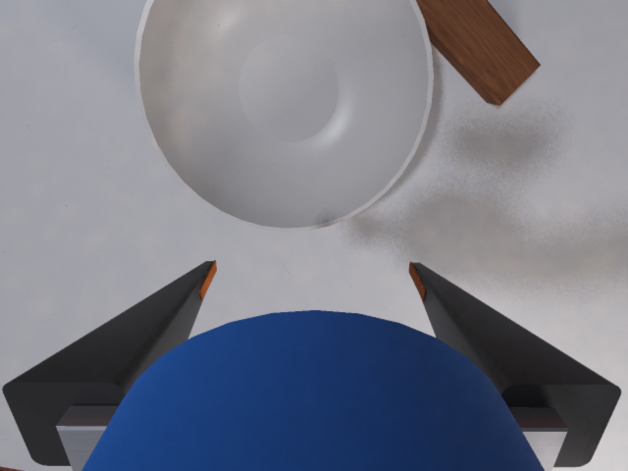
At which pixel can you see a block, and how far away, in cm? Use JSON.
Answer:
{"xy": [479, 46], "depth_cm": 24.4}

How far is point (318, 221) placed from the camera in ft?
0.866

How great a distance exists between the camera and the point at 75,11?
9.93 inches

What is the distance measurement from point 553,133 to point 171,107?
286 mm

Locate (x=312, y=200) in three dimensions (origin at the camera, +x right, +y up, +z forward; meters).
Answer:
(-0.001, 0.026, 0.279)

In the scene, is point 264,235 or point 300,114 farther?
point 264,235

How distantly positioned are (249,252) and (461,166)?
192 mm

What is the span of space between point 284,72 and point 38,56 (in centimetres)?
17.2

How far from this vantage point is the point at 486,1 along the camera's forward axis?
0.766ft

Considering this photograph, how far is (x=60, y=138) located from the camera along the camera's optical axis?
287 millimetres

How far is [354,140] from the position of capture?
0.916ft

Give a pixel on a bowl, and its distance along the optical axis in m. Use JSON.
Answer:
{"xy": [285, 102], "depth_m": 0.276}

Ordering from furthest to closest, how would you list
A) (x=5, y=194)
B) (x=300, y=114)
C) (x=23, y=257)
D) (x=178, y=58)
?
(x=23, y=257), (x=5, y=194), (x=300, y=114), (x=178, y=58)

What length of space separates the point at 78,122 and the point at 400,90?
0.238 metres

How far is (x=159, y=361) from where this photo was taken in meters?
0.060

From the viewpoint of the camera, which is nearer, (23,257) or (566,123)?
(566,123)

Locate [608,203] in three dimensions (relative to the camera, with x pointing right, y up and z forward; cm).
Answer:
(25.1, 2.7, 31.9)

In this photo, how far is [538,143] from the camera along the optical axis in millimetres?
296

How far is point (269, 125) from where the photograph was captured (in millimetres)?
282
